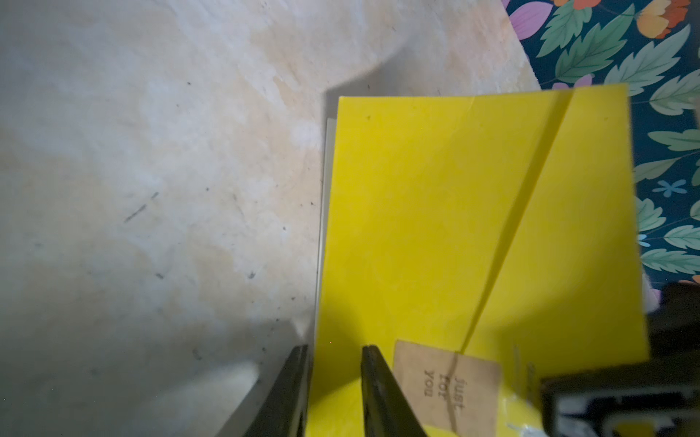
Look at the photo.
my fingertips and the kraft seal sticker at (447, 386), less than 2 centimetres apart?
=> No
